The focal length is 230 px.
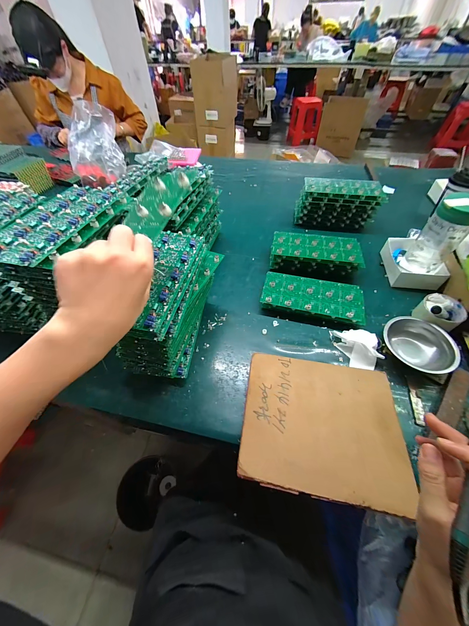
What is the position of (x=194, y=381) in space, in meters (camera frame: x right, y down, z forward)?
(-0.081, 0.137, 0.453)

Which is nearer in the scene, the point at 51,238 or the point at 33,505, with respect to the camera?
the point at 51,238

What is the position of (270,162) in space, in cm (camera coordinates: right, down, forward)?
(19.3, -80.8, 121.4)

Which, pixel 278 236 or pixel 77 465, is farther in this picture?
pixel 77 465

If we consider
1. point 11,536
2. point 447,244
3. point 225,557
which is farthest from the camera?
point 11,536

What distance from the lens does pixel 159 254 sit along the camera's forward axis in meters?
0.382

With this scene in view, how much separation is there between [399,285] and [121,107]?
178.5 centimetres

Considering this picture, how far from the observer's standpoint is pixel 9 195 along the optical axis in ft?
1.538

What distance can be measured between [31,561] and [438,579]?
1.284 metres

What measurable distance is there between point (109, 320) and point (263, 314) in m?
0.411

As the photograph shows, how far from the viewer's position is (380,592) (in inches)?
20.23

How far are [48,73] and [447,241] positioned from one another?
1.779 m

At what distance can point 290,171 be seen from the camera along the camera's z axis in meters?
1.135

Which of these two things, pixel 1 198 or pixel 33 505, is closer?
pixel 1 198

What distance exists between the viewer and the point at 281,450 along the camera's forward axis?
366 millimetres

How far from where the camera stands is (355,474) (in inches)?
13.55

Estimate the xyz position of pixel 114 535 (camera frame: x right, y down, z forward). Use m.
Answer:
(-0.440, 0.817, 0.832)

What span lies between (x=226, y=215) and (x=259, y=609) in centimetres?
90.4

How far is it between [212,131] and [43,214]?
260.8cm

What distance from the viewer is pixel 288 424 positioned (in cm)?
38.7

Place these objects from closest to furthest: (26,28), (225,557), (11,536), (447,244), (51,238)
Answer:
(51,238) < (225,557) < (447,244) < (11,536) < (26,28)

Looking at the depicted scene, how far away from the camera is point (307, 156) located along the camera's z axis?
204.1cm

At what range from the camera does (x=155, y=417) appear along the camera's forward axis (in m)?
0.426
